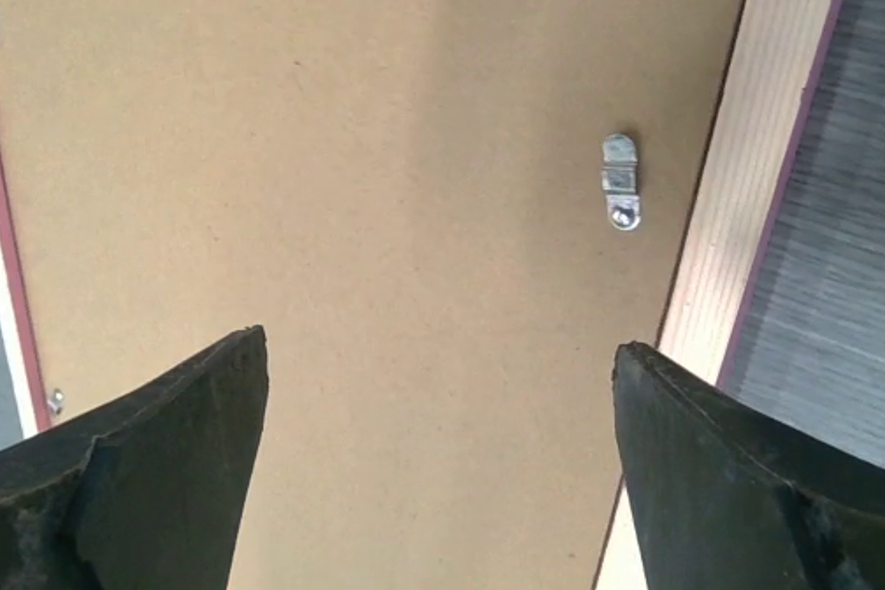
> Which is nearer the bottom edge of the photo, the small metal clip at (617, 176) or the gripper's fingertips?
the gripper's fingertips
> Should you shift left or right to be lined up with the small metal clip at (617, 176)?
right
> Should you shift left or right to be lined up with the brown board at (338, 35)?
left
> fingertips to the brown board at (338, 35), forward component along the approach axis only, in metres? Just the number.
0.116
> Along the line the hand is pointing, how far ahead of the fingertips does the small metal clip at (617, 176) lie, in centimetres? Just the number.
5.9
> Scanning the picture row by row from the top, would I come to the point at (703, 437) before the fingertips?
no
